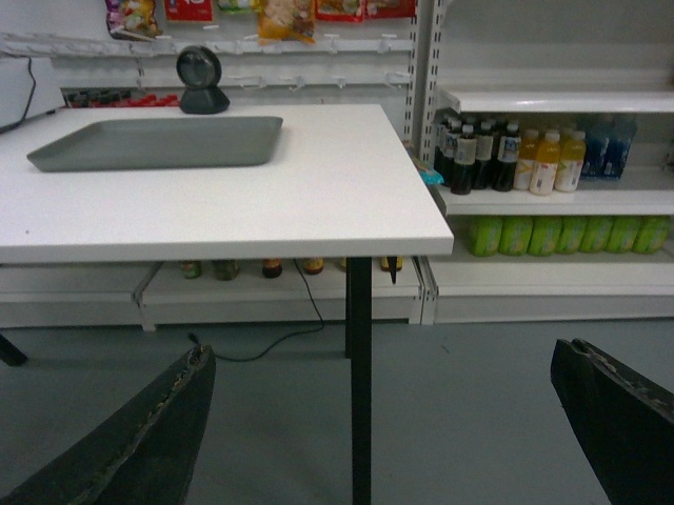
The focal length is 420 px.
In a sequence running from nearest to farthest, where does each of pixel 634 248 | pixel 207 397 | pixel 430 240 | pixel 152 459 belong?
pixel 152 459, pixel 207 397, pixel 430 240, pixel 634 248

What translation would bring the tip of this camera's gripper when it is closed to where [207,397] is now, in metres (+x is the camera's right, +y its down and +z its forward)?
(-0.041, 0.009, -0.005)

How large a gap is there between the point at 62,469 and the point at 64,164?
671 millimetres

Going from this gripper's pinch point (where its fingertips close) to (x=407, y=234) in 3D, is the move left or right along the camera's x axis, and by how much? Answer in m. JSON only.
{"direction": "right", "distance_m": 0.055}

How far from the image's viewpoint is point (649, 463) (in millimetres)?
74

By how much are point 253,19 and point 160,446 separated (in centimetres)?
149.7

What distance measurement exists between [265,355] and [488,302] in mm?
752

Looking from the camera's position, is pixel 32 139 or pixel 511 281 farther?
pixel 511 281

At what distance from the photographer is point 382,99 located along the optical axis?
146.5 centimetres

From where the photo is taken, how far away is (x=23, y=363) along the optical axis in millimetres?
1313

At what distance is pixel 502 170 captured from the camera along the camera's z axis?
4.408 feet

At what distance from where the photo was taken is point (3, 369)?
1.290m

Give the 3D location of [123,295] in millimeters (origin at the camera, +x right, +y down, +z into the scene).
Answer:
(-714, 112, 1353)

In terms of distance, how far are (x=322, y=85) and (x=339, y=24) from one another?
0.192 metres

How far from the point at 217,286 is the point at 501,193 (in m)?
0.972

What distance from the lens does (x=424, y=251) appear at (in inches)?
17.13

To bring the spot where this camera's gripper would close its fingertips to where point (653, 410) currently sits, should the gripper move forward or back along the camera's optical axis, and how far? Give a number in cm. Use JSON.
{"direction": "back", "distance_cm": 2.7}

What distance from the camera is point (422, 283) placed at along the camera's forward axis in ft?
4.582

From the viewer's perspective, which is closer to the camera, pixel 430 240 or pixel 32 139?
pixel 430 240

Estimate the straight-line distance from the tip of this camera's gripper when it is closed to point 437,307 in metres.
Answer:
1.369

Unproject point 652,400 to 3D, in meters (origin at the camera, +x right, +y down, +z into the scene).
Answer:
(0.056, 0.026, 0.077)

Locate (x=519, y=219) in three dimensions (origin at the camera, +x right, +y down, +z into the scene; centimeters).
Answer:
(59.9, -14.2, 145.1)

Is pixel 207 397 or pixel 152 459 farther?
pixel 207 397

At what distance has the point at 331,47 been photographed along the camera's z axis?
1.354 meters

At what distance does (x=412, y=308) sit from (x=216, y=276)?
0.671m

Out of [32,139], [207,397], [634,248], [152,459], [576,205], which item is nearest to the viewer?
[152,459]

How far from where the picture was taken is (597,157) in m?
1.436
